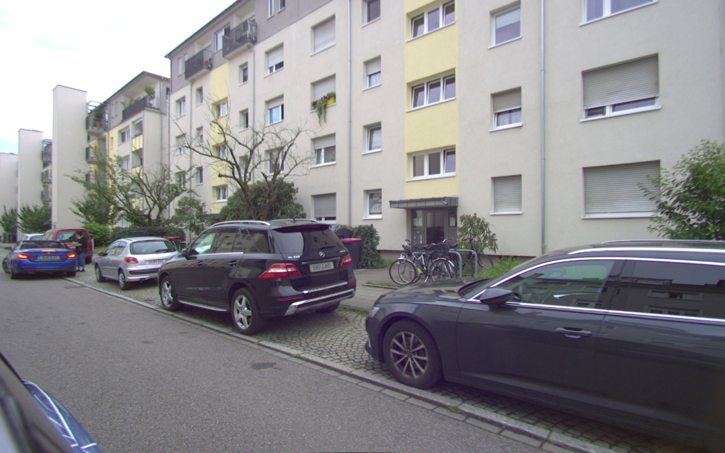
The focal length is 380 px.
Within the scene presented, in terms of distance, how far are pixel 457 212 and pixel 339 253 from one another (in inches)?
400

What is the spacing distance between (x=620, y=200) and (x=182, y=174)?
23928 mm

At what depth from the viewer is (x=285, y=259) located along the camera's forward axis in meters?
5.63

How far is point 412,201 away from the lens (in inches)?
537

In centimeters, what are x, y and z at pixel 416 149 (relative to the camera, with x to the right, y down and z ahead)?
(231, -284, 1456)

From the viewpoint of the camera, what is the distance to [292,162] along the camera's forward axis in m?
19.6

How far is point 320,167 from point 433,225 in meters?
6.20

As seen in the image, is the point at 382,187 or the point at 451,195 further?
the point at 382,187

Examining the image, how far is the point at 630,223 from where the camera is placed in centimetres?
1011

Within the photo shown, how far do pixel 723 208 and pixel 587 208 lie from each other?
4.40 meters

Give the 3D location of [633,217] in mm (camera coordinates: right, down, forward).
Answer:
(7394, -207, 10061)

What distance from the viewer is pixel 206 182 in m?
25.8

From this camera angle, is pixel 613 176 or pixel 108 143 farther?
pixel 108 143

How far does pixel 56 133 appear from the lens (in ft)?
127

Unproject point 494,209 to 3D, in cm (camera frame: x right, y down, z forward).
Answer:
(466, -51, 1275)

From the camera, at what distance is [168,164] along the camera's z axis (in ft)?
97.7

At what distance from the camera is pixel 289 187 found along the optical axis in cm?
1748

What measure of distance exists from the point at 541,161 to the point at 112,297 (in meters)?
12.7

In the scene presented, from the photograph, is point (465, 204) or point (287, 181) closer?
point (465, 204)

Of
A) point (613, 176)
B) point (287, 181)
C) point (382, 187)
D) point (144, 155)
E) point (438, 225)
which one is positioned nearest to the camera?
point (613, 176)

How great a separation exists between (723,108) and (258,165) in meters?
16.0

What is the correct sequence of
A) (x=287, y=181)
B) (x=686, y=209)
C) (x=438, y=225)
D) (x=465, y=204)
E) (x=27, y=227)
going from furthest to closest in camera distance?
(x=27, y=227) → (x=287, y=181) → (x=438, y=225) → (x=465, y=204) → (x=686, y=209)

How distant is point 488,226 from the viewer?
11.6m
